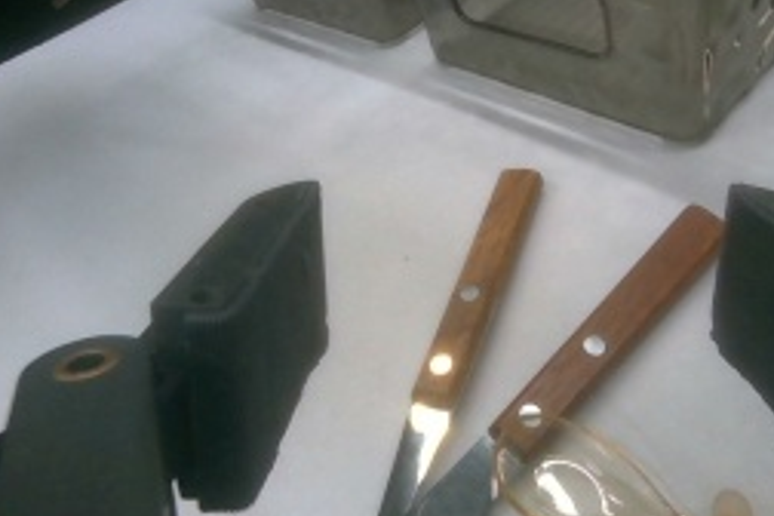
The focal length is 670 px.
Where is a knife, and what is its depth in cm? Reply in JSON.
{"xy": [449, 511], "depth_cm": 16.6}
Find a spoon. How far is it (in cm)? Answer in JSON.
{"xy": [582, 489], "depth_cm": 16.8}
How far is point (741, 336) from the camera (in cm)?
9.2
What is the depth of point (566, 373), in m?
0.182
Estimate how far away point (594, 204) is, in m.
0.242
